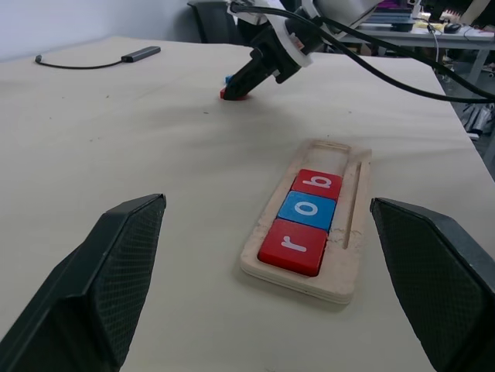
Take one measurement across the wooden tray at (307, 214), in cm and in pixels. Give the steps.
Actual span ≈ 6.9 cm
Edges: (267, 204), (363, 229)
Span in pixels = √((363 - 267)² + (229 - 204)²) = 99 px
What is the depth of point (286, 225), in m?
0.202
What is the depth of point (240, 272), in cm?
19.0
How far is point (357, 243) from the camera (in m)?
0.197
